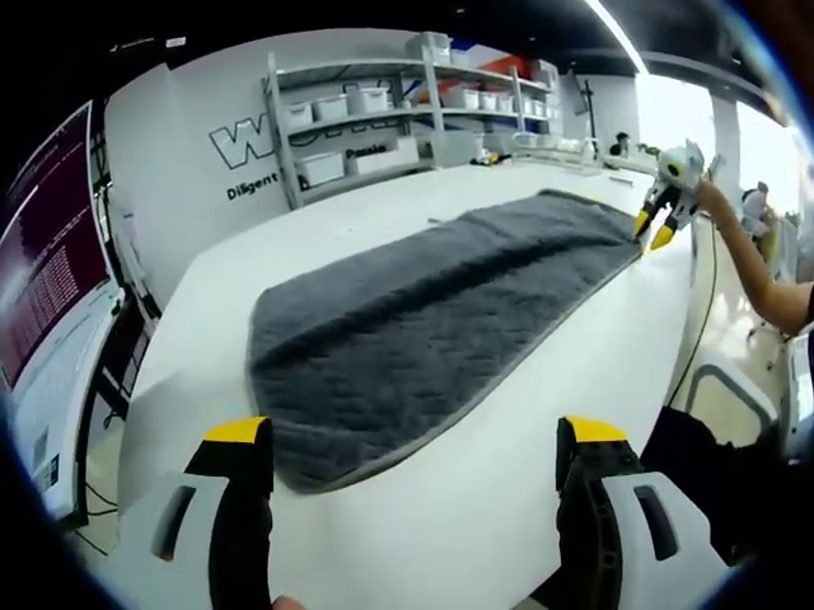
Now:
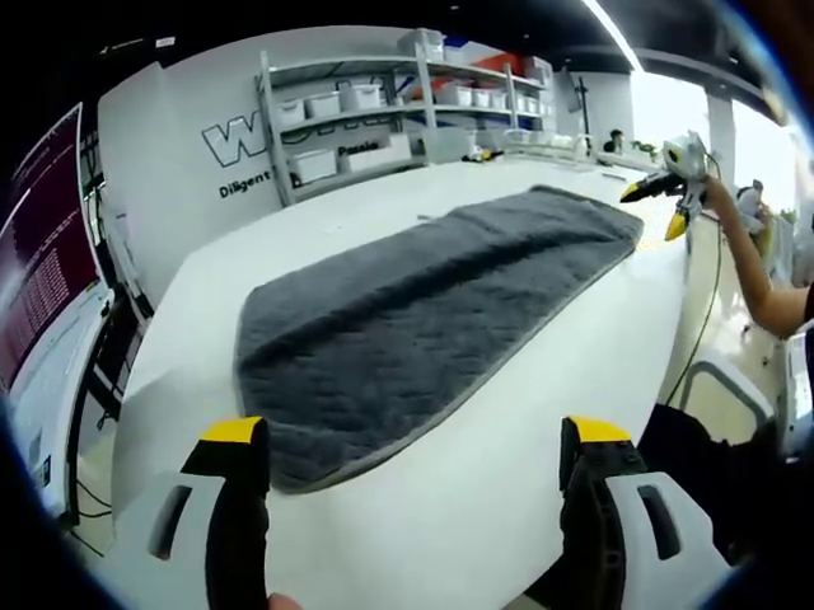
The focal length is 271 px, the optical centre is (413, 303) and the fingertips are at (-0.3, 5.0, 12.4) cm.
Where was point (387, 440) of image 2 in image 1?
[404, 440]
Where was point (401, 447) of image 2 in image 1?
[417, 447]
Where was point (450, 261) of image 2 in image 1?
[462, 264]
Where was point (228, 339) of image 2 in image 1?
[238, 340]
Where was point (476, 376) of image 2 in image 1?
[490, 378]
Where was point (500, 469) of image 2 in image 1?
[513, 469]
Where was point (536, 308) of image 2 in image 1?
[546, 311]
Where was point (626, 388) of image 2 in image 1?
[631, 391]
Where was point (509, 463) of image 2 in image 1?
[522, 463]
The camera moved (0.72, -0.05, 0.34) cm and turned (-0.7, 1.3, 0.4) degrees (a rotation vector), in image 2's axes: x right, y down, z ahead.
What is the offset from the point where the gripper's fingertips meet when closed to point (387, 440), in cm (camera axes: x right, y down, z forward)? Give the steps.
In image 1: (404, 440)
Lens distortion: too large to triangulate
Estimated depth ≈ 15.1 cm
Right of the camera ≈ -1.6 cm
Down from the camera ≈ 8.4 cm
From the fingertips = (right, down, depth) − fingertips = (-1.6, 8.4, 15.1) − (-0.3, 5.0, 12.4) = (-1.3, 3.4, 2.7) cm
Would closing now pinch that exact spot? no
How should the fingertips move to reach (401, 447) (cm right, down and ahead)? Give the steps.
In image 1: (417, 447)
Lens distortion: too large to triangulate
Estimated depth ≈ 15.1 cm
Right of the camera ≈ -0.7 cm
Down from the camera ≈ 9.0 cm
From the fingertips = (right, down, depth) − fingertips = (-0.7, 9.0, 15.1) − (-0.3, 5.0, 12.4) = (-0.4, 4.0, 2.7) cm
Would closing now pinch that exact spot? no
